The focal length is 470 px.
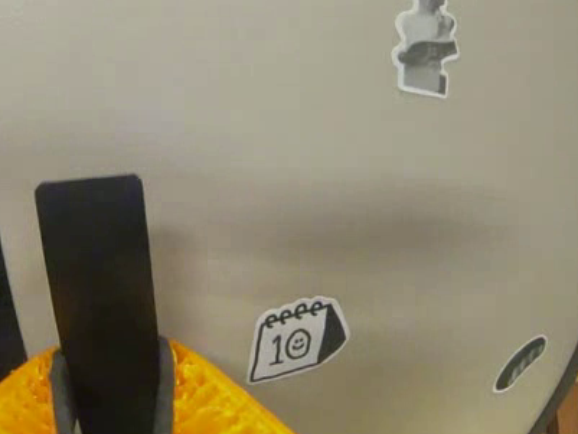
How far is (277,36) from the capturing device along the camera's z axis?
163mm

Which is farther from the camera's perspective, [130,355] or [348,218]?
[348,218]

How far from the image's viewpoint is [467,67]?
195mm

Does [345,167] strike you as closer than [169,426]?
No

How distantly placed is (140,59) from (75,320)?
4.08 inches

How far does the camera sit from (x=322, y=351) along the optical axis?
0.198 metres

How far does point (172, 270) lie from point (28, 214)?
0.190ft

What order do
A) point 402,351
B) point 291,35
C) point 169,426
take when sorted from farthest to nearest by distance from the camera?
point 402,351
point 291,35
point 169,426

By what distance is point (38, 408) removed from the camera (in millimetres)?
96

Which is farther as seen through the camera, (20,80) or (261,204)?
(261,204)

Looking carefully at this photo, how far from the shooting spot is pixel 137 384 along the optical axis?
0.439 ft

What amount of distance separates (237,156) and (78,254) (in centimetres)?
7.2

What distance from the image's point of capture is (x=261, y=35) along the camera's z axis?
6.33 inches

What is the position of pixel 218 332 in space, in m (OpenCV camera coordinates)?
(-0.025, 0.052, 0.178)

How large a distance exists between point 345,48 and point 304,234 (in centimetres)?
8.4

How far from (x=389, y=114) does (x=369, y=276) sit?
7.6 cm

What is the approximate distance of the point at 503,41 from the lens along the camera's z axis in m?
0.199

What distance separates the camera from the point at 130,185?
0.399ft

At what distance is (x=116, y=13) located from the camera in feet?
0.466

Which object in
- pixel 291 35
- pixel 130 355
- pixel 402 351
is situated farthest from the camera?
pixel 402 351

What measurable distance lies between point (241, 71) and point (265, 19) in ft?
0.084

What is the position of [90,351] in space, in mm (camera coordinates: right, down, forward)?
(-56, 48, 126)

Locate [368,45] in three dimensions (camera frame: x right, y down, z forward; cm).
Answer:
(3.7, -7.6, 17.6)
